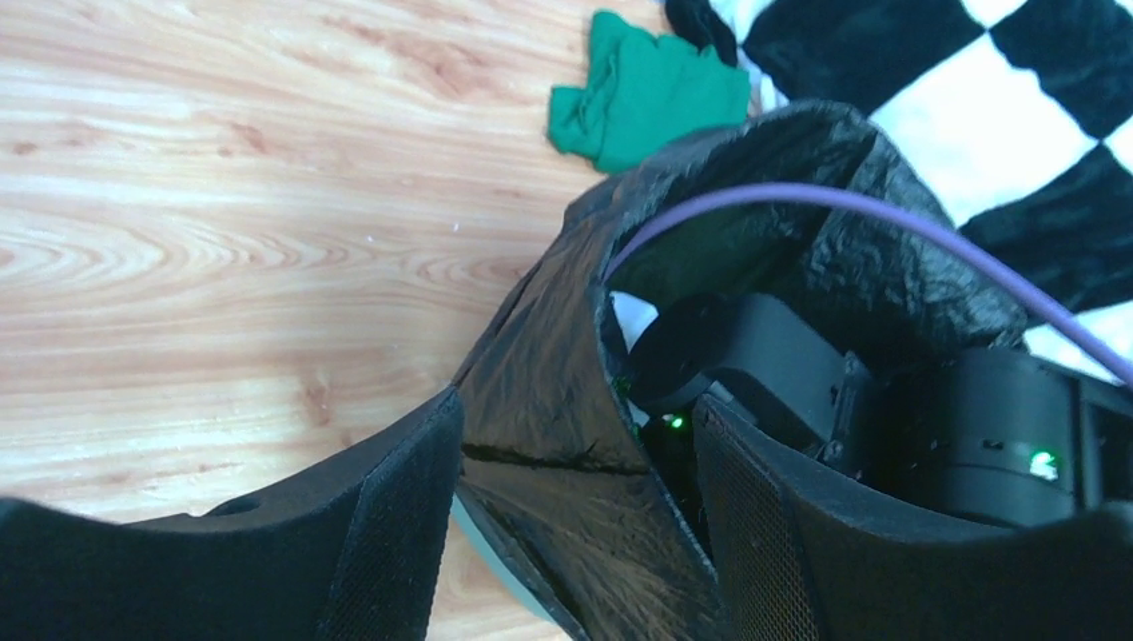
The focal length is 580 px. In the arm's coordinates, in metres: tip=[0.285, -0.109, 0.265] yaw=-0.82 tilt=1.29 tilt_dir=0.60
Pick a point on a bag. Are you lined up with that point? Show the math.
Bag: at (572, 508)
Going straight down, the gripper lands at: (504, 431)
Error right in the picture ~ 0.020 m
Error up in the picture ~ -0.024 m
Picture right, in the arm's axes = (cos(yaw), sin(yaw)) = (cos(-0.82), sin(-0.82)) = (0.682, -0.731)
Picture up, in the arm's axes = (-sin(yaw), cos(yaw)) = (0.731, 0.682)
Move = error right * picture right + error up * picture up = 0.020 * (0.682, -0.731) + (-0.024) * (0.731, 0.682) = (-0.004, -0.031) m
New position = tip + move = (0.285, -0.109) + (-0.004, -0.031) = (0.281, -0.140) m
Length of the move = sqrt((-0.004)**2 + (-0.031)**2) = 0.031 m
Lined up (within 0.02 m)? 0.031 >= 0.02, so no
